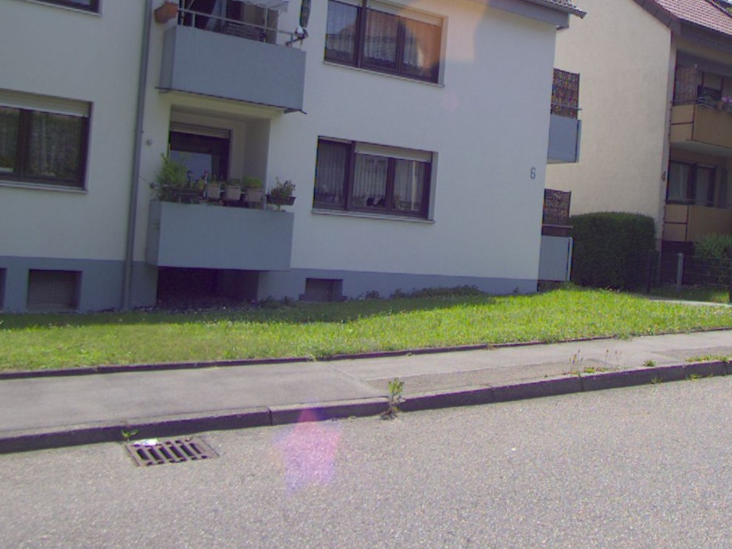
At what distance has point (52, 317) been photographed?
8.57 m

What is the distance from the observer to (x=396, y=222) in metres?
15.3

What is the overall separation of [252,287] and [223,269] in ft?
4.43

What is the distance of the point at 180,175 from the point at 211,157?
2.86 meters

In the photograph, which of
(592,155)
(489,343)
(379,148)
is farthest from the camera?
(592,155)

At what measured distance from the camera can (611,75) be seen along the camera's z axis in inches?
895

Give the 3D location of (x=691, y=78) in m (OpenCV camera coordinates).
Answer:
(8.86, -5.13, 20.59)

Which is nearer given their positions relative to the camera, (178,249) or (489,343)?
(489,343)

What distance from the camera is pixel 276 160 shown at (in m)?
13.9

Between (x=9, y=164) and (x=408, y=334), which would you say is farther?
(x=9, y=164)

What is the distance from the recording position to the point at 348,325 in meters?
8.65

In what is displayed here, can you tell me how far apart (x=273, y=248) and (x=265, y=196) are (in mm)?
846

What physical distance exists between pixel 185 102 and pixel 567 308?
7.86 metres

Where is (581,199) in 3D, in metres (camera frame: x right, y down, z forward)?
(6.66, -2.25, 23.78)

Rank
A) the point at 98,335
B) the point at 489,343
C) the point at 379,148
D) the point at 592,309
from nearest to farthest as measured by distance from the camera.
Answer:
the point at 98,335
the point at 489,343
the point at 592,309
the point at 379,148

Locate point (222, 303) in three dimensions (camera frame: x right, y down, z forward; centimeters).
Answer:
(-200, 37, 1114)

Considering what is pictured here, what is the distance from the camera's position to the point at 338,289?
45.7ft

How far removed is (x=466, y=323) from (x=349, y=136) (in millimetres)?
6868

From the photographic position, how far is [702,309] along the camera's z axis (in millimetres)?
10492

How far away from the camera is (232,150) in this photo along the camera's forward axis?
14.7 meters

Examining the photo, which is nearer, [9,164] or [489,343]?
[489,343]

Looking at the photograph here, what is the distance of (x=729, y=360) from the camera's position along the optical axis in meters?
8.08

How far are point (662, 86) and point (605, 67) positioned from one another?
7.55ft
